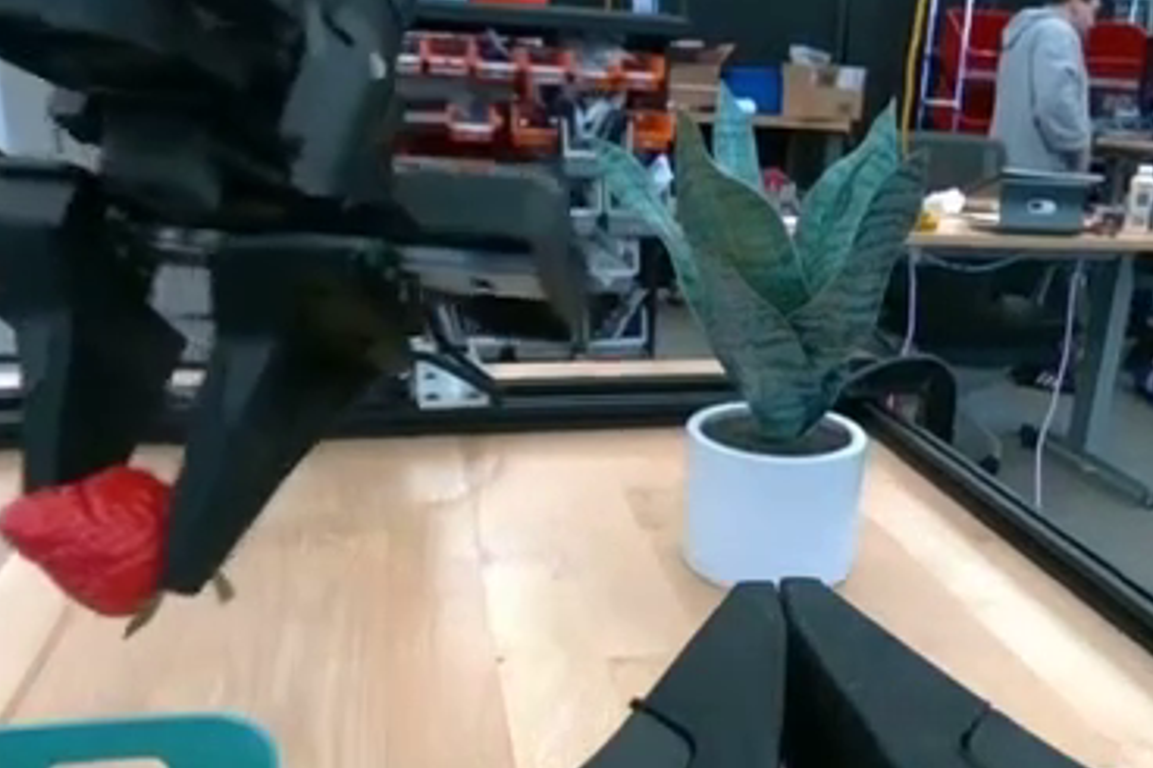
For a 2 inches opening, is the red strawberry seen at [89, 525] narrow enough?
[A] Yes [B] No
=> [A] Yes
